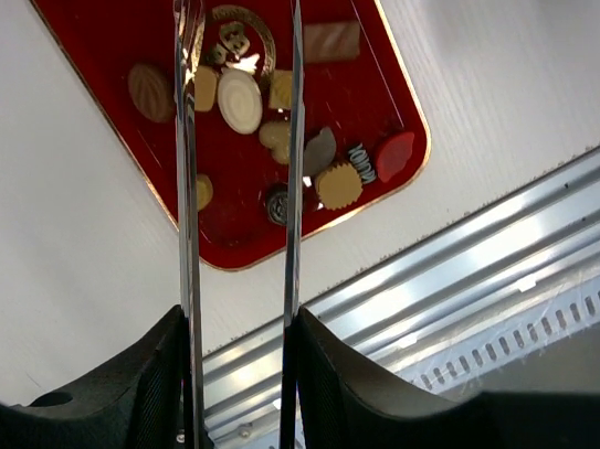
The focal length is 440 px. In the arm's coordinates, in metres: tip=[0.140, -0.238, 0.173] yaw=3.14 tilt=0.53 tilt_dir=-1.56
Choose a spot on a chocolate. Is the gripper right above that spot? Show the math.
Chocolate: at (329, 43)
Where the gripper would land: (242, 215)
Error right in the image ≈ 0.050 m
Error up in the image ≈ 0.105 m
Image right, in the arm's axes = (cos(yaw), sin(yaw)) = (cos(3.14), sin(3.14)) = (-1.000, 0.002)
Image up, in the arm's axes = (-sin(yaw), cos(yaw)) = (-0.002, -1.000)
Move = error right × image right + error up × image up = 0.050 × (-1.000, 0.002) + 0.105 × (-0.002, -1.000) = (-0.050, -0.105) m
Goal = tip + move = (0.140, -0.238) + (-0.050, -0.105) = (0.090, -0.343) m
Distance to move = √((-0.050)² + (-0.105)²) = 0.116 m
Lined up (within 0.02 m)? 0.116 ≥ 0.02, so no
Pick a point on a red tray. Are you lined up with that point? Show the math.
Red tray: at (364, 98)
Where the gripper would land: (242, 215)
Error right in the image ≈ 0.076 m
Error up in the image ≈ 0.076 m
Image right, in the arm's axes = (cos(yaw), sin(yaw)) = (cos(3.14), sin(3.14)) = (-1.000, 0.002)
Image up, in the arm's axes = (-sin(yaw), cos(yaw)) = (-0.002, -1.000)
Move = error right × image right + error up × image up = 0.076 × (-1.000, 0.002) + 0.076 × (-0.002, -1.000) = (-0.076, -0.076) m
Goal = tip + move = (0.140, -0.238) + (-0.076, -0.076) = (0.064, -0.314) m
Distance to move = √((-0.076)² + (-0.076)²) = 0.107 m
Lined up (within 0.02 m)? 0.107 ≥ 0.02, so no
